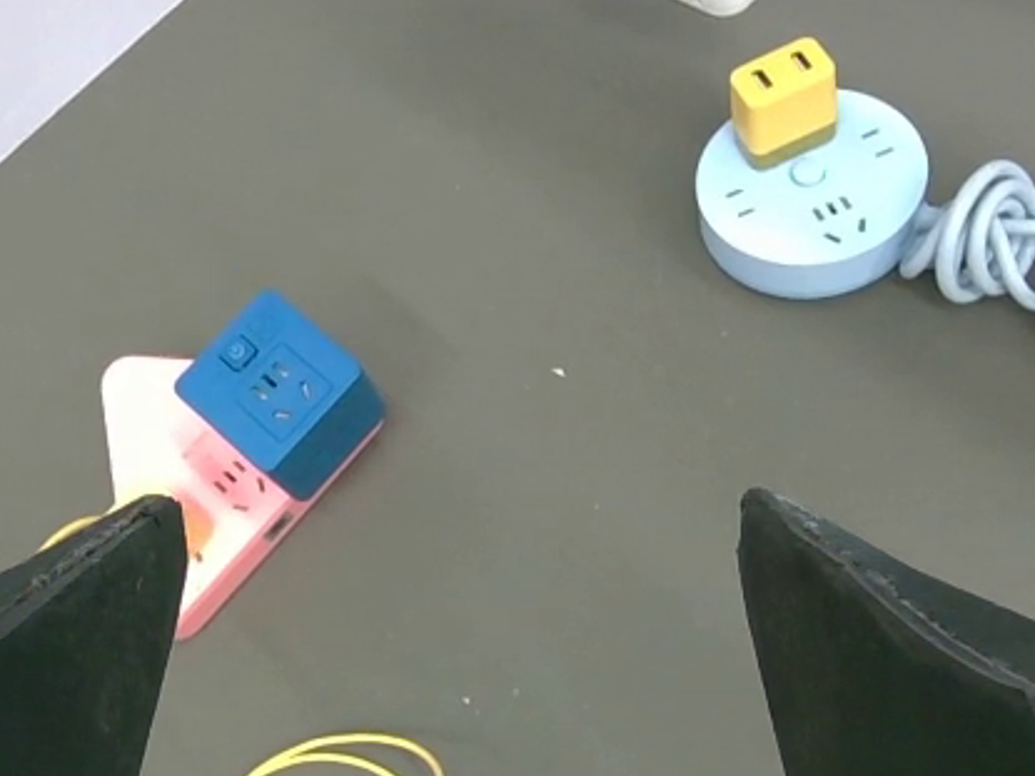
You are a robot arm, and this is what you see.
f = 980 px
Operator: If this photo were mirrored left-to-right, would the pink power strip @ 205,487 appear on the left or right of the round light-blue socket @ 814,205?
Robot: right
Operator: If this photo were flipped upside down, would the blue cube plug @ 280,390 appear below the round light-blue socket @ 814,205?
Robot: no
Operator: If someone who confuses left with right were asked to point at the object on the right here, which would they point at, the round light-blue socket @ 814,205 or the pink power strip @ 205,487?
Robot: the pink power strip
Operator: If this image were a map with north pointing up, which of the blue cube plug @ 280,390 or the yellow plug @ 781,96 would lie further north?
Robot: the yellow plug
